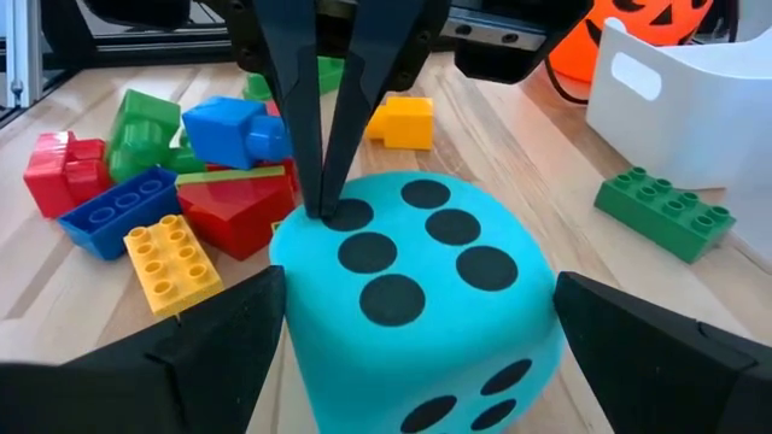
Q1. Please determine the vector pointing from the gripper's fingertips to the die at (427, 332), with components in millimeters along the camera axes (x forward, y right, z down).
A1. (-14, -1, 9)

